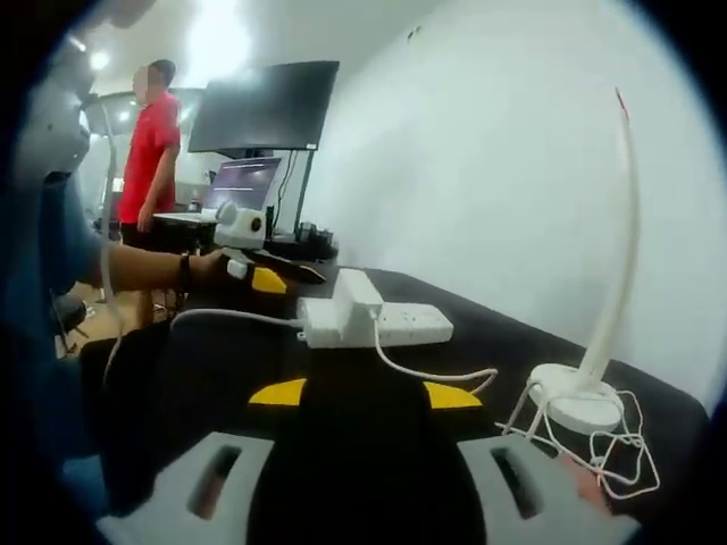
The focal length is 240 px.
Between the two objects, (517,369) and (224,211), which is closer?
(517,369)

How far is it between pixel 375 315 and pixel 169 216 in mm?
749

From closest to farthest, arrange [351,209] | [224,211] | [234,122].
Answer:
1. [224,211]
2. [234,122]
3. [351,209]

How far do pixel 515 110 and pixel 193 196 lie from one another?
283.5 cm

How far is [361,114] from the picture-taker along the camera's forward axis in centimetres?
147.5

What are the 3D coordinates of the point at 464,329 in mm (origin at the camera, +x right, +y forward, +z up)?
(171, 387, -95)

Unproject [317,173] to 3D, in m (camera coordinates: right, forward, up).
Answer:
(-0.482, 2.228, 1.024)

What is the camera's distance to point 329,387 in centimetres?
18.3

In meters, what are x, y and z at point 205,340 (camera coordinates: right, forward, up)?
(-0.162, 0.197, -0.065)

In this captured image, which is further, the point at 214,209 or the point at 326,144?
the point at 326,144

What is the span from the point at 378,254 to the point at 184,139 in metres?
2.727

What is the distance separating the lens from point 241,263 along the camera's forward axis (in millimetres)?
286

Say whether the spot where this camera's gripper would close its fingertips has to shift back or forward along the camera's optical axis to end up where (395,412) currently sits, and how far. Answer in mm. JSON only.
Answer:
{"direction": "forward", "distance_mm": 36}

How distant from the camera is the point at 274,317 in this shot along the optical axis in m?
0.301

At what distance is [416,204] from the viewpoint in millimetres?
935

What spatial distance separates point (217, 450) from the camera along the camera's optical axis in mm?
48

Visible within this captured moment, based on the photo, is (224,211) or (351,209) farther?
(351,209)

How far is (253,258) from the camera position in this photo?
1.170ft

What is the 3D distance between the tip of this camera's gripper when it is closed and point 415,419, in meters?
0.069

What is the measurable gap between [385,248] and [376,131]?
76.3 centimetres

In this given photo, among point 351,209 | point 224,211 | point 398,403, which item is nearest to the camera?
point 398,403

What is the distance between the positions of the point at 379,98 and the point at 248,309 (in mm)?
1568

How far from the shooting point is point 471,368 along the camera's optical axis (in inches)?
9.78

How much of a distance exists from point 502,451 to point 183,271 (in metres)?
0.429

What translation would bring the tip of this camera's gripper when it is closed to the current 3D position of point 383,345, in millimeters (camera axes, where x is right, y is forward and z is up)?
(10, 147, -28)

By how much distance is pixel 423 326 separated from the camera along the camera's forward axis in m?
0.296

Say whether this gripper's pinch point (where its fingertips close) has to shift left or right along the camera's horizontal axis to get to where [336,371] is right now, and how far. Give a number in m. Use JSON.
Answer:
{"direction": "left", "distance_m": 0.038}
